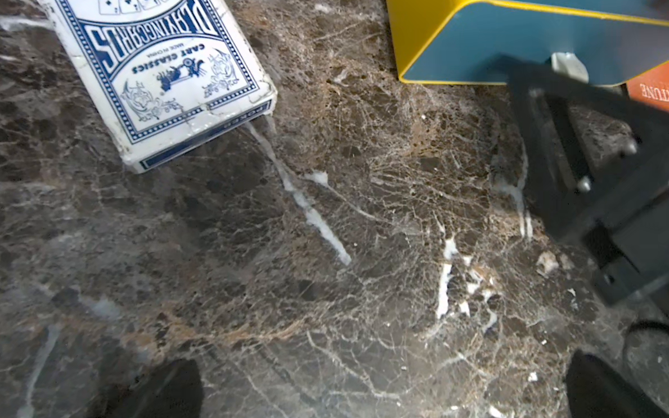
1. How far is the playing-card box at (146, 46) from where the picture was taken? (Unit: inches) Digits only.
6.4
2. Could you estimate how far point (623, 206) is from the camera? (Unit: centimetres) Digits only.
14.1
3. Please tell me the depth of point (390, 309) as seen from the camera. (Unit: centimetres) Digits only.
19.1
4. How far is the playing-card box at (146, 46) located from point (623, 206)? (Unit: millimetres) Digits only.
207
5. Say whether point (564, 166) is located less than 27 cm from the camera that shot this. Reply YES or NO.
YES.
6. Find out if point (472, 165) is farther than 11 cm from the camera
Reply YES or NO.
YES.
